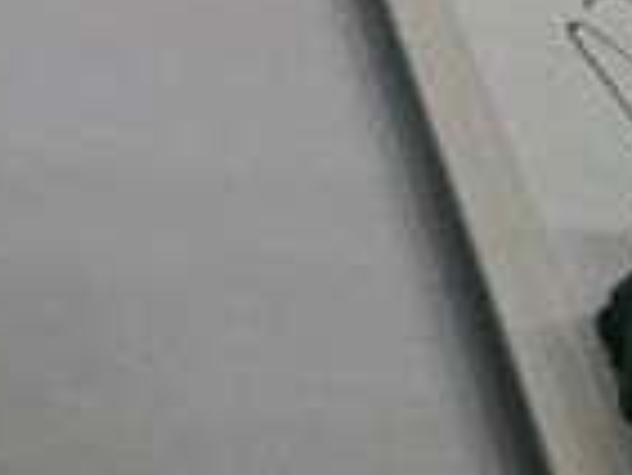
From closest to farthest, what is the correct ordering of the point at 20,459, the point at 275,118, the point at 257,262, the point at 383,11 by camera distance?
the point at 20,459 < the point at 257,262 < the point at 275,118 < the point at 383,11

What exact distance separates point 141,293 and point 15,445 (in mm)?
39

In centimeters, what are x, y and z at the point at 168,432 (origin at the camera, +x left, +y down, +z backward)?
(2.6, 3.3, -16.6)

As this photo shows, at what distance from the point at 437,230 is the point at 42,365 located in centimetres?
8.7

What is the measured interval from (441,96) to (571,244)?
41 millimetres

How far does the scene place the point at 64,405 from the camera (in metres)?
0.162

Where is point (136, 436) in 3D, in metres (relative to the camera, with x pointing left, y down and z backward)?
(0.031, 0.034, -0.164)

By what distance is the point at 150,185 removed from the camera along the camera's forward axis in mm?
196

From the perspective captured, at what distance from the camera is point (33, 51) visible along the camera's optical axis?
20.9 centimetres

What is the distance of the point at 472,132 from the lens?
0.718 ft

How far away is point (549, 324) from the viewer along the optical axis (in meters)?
0.193

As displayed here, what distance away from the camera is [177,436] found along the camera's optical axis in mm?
166

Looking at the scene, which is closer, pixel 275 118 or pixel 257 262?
pixel 257 262

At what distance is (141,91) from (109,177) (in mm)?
26

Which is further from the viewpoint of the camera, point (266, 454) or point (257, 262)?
point (257, 262)

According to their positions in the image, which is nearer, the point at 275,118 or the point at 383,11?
the point at 275,118

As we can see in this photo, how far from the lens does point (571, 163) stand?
227mm

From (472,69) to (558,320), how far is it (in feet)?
0.216

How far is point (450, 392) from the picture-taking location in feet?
0.622

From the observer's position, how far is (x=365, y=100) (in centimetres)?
23.0

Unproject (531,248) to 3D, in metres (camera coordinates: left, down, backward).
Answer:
(-0.040, 0.002, -0.204)

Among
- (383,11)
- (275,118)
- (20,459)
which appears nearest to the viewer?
(20,459)

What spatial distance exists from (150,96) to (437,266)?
0.230 ft
